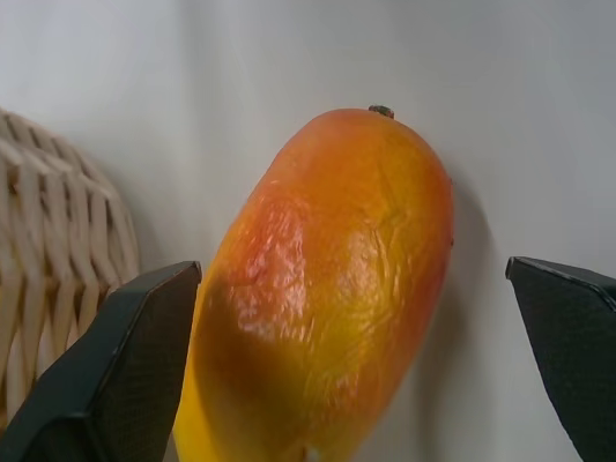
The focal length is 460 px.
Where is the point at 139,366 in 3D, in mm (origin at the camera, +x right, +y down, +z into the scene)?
(-25, 20, 67)

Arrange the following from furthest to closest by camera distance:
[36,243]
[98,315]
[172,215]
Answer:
[172,215] > [36,243] > [98,315]

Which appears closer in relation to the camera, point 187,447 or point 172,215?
point 187,447

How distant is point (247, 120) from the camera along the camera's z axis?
0.181 metres

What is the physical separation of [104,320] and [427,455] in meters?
0.093

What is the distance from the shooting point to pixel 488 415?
0.116 m

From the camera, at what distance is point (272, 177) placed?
10.3cm

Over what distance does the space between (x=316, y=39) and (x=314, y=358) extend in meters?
0.141

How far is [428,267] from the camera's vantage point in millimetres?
92

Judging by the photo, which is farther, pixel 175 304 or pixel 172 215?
pixel 172 215

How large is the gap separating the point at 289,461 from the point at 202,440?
1.8 cm

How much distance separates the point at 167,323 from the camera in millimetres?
77

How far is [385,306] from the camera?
0.085 metres

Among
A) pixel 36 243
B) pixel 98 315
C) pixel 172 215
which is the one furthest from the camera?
pixel 172 215

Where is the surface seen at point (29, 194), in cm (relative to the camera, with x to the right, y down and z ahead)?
(-6.9, -0.9, 11.1)

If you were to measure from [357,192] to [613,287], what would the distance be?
0.154 feet

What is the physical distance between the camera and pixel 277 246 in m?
0.091

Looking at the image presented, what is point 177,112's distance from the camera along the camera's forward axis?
0.197m

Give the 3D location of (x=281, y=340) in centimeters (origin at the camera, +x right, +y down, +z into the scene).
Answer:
(-0.5, 2.0, 8.4)

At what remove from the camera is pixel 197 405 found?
0.089 m

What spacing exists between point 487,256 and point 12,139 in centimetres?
13.7

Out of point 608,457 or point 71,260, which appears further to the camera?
point 71,260

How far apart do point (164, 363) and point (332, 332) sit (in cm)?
3.0
